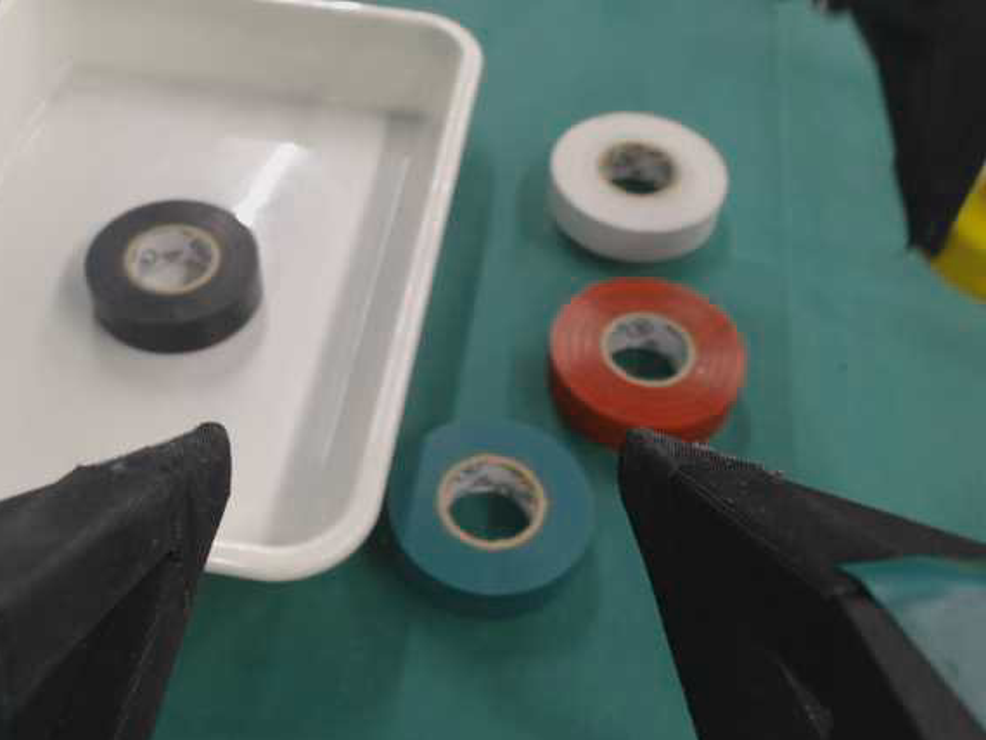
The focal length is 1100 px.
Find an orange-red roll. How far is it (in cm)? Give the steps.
Position in the image: (665, 318)
Endpoints: (550, 363), (744, 363)
Size in pixels = 744 - 550 = 194 px
Actual size ≈ 7.3 cm
Distance = focal length × actual size / size in pixels = 1100 × 7.3 / 194 = 41.4 cm
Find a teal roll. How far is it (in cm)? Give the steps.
Position in the image: (480, 571)
Endpoints: (390, 517), (592, 517)
Size in pixels = 592 - 390 = 202 px
Actual size ≈ 6.7 cm
Distance = focal length × actual size / size in pixels = 1100 × 6.7 / 202 = 36.5 cm
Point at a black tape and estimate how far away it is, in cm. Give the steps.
Position in the image: (173, 268)
Endpoints: (89, 282), (258, 270)
Size in pixels = √((258 - 89)² + (282 - 270)²) = 169 px
Actual size ≈ 6.3 cm
Distance = focal length × actual size / size in pixels = 1100 × 6.3 / 169 = 41.0 cm
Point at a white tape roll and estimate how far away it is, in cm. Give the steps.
Position in the image: (637, 182)
Endpoints: (552, 187), (727, 187)
Size in pixels = 727 - 552 = 175 px
Actual size ≈ 7.4 cm
Distance = focal length × actual size / size in pixels = 1100 × 7.4 / 175 = 46.5 cm
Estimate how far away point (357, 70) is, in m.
0.507
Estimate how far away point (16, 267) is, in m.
0.449
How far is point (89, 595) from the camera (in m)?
0.108
